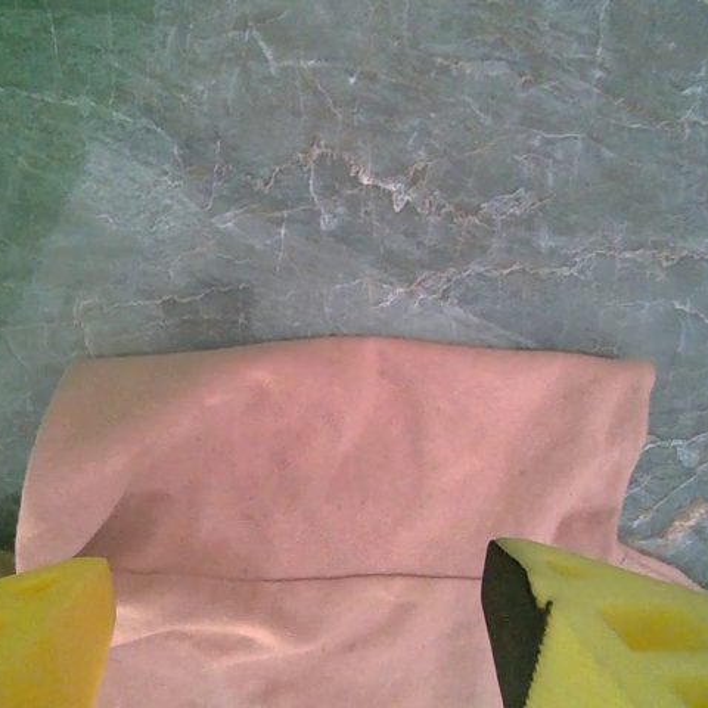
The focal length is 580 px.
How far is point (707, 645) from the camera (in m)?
0.061
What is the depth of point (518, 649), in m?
0.075
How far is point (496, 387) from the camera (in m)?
0.201
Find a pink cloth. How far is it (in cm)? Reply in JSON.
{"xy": [294, 502], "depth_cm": 19.1}
